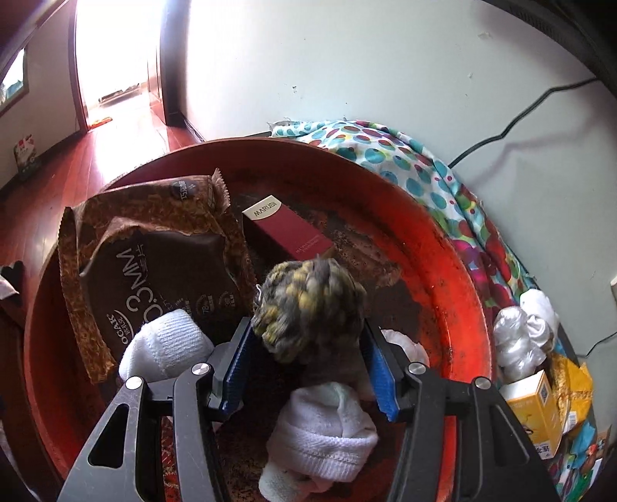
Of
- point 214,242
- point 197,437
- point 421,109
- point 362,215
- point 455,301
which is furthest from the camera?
point 421,109

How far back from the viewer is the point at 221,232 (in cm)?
13.5

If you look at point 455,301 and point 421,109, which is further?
point 421,109

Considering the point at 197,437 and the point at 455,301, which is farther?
the point at 455,301

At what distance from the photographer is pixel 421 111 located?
0.979 ft

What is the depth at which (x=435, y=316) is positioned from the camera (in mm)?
173

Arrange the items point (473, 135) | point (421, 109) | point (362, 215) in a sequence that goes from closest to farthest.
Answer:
point (362, 215), point (473, 135), point (421, 109)

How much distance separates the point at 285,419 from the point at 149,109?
2835 mm

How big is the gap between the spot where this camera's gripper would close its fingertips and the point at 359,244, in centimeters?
9.8

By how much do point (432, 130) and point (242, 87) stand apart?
68.6 centimetres

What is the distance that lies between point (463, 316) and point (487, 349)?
0.119 ft

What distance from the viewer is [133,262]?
4.07 inches

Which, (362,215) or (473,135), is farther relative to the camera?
(473,135)

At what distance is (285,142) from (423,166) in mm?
181

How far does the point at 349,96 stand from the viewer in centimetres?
38.7

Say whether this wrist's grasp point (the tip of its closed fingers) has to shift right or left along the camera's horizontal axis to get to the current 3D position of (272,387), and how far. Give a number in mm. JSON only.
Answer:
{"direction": "left", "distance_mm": 22}

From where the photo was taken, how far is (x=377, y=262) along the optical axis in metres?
0.194

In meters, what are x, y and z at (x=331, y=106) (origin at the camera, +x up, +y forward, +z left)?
(0.336, 0.432, -0.050)

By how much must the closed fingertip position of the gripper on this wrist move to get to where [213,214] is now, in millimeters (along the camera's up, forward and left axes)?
(66, 7, 60)

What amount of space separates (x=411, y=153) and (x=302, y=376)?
0.299 meters

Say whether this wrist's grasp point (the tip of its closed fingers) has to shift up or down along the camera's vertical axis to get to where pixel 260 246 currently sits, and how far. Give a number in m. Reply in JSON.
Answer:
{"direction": "up", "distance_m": 0.047}

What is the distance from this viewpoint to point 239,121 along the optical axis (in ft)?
2.511

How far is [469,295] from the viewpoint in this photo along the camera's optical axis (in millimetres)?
153

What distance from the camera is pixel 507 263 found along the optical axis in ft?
0.714

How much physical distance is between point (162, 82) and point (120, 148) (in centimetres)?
60.0

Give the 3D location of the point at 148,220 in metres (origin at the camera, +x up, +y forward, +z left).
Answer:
(0.025, 0.115, 0.093)

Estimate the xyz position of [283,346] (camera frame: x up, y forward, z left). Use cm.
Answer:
(-3.5, 9.5, 1.0)
